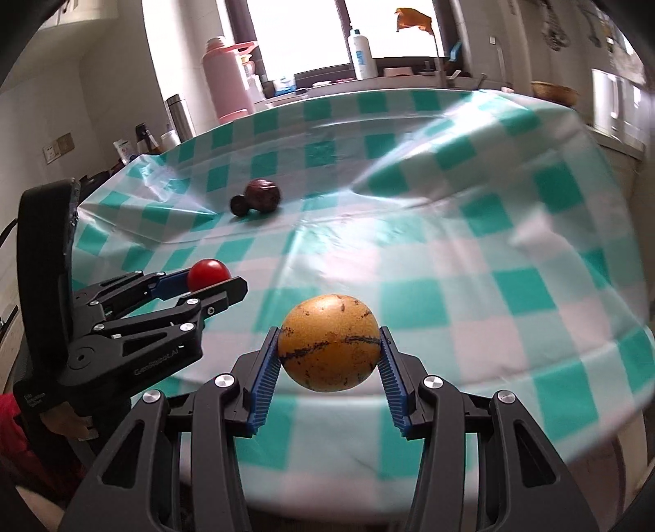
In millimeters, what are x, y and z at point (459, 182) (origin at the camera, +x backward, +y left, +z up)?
(-283, -171, 115)

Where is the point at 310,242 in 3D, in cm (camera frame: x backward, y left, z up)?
(-30.4, 2.3, 3.3)

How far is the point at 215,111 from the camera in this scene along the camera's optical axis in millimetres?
620

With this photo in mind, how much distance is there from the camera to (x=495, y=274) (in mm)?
201

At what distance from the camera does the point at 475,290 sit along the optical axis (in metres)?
0.195

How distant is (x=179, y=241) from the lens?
1.333 feet

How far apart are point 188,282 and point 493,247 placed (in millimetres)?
288

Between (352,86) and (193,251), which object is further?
(352,86)

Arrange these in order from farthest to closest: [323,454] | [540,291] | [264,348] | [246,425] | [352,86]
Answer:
[352,86] > [540,291] > [323,454] > [264,348] > [246,425]

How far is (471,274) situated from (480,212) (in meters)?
0.105

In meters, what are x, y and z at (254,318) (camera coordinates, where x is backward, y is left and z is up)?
(-0.225, 0.070, -0.045)

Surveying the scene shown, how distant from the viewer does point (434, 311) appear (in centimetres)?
19.1

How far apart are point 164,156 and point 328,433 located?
2.348 feet

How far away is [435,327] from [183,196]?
1.754 feet

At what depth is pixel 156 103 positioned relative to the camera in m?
0.586

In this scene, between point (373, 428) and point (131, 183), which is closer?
point (373, 428)

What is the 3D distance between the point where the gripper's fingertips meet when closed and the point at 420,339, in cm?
8.2

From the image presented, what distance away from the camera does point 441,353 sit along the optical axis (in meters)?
0.161

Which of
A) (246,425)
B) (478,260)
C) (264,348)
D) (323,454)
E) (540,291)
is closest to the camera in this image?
(246,425)

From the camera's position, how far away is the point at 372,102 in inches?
16.36

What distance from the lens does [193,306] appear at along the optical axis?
126 mm

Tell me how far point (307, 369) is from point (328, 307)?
26 mm

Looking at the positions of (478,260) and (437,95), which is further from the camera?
(437,95)

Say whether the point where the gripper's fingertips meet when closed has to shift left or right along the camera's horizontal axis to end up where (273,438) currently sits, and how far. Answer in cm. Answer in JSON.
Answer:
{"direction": "left", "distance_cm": 3.8}

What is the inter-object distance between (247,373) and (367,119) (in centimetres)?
47.9

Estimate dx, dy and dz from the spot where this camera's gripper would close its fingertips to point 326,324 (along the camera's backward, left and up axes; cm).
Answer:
(3.6, 0.2, 1.6)

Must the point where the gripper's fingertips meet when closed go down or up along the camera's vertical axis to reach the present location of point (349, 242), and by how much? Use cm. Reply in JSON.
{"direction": "up", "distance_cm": 6.8}
